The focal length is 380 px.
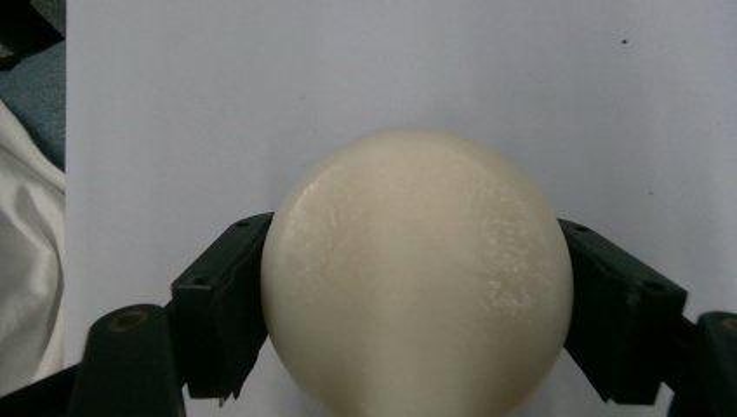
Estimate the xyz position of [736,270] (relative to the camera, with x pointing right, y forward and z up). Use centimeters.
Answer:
(10.2, 10.4, -1.7)

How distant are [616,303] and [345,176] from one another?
0.053 m

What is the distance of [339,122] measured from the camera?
0.114 meters

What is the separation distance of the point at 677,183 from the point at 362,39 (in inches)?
3.99

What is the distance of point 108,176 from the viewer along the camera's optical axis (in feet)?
0.377

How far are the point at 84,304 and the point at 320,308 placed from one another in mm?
87

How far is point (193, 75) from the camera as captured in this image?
0.117 meters

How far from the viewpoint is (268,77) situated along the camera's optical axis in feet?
0.381

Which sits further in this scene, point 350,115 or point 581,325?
point 350,115

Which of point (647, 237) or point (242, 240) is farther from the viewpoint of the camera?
point (647, 237)

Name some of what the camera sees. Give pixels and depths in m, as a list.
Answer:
- cream soap bar [414, 268]: 0.067 m

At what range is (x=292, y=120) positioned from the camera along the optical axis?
0.375 feet

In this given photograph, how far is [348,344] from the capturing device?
67 millimetres

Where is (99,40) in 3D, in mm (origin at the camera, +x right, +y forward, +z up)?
(-86, 120, 54)

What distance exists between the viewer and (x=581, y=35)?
0.114m

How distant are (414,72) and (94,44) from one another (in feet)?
0.335

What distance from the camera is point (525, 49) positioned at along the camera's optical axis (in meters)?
0.114
